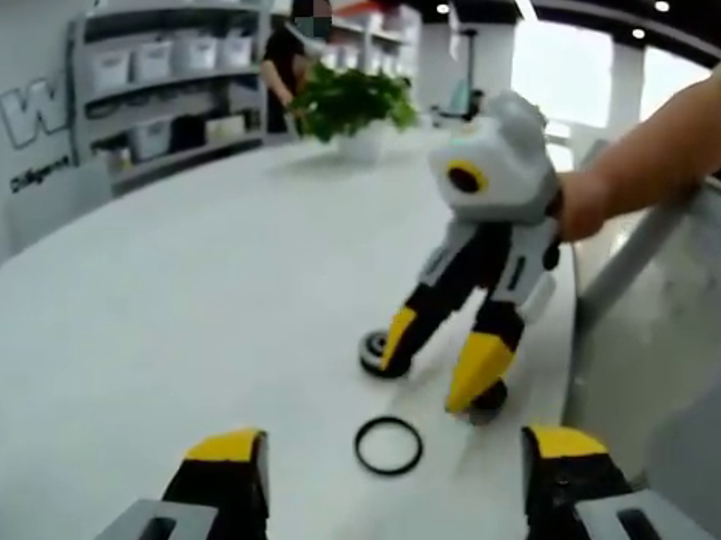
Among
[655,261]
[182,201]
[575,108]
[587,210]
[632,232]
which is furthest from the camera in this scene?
[575,108]

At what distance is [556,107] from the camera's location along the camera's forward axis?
12.284ft

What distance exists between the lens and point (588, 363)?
0.266 m

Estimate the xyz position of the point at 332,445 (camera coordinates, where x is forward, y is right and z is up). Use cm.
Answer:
(19.9, -2.1, -11.8)

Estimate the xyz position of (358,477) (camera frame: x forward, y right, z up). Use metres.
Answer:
(0.178, -0.004, -0.131)

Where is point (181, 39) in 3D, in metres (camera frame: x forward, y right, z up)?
(1.830, -1.463, 1.819)

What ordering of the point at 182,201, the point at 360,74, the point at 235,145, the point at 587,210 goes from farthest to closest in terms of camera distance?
the point at 235,145 → the point at 360,74 → the point at 182,201 → the point at 587,210

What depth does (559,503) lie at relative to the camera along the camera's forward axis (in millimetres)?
51

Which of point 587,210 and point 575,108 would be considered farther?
point 575,108

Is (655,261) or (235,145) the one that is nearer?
(655,261)

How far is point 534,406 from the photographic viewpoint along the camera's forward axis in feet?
0.694

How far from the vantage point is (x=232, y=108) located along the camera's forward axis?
251.8cm

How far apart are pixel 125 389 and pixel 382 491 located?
0.241 metres

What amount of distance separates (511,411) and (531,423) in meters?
0.019

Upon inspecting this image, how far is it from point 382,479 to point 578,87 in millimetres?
5298

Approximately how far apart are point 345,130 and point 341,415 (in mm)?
803

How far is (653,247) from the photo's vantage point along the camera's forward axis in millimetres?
238

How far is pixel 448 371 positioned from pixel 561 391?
99 millimetres

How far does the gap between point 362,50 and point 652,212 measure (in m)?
3.786

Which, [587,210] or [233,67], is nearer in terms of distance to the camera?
[587,210]

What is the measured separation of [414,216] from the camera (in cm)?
54.9

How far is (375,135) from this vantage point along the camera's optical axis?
87.6 cm

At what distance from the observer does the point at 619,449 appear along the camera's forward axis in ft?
0.538
